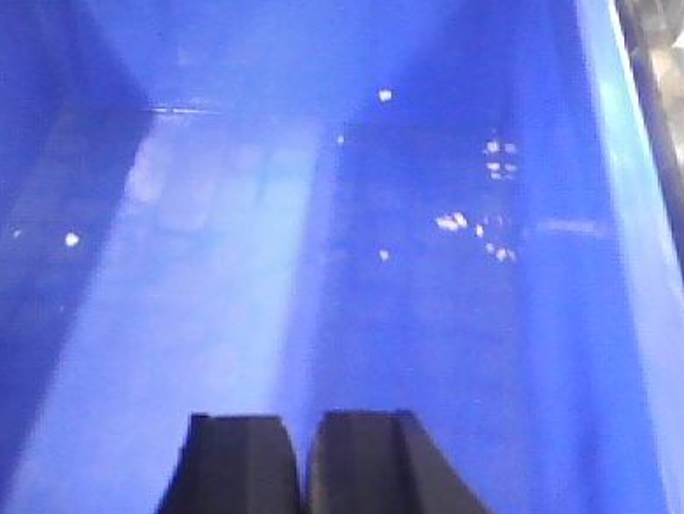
Quick check: how far is the spot at 242,114 from the spot at 125,104? Measure in metres. No need to be exact. Just the number. 0.08
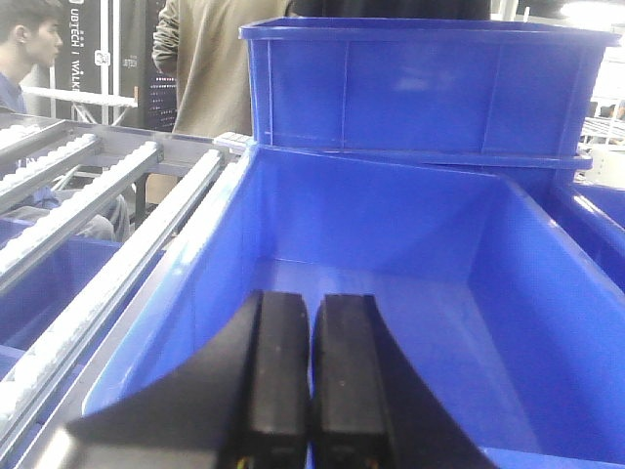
Quick check: how far is the spot at 284,249 from the spot at 540,279? Measure in metres. No need to be exact. Just the number. 0.33
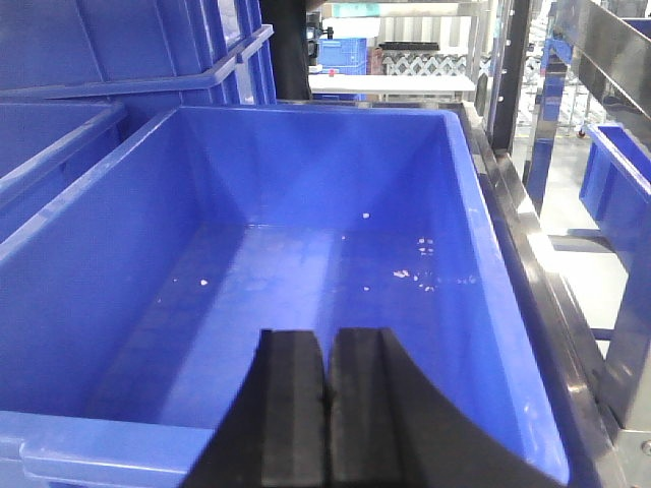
Quick check: how far is the spot at 198,124 from the spot at 433,425? Measure in metres. No need to be exact. Just the number. 0.61
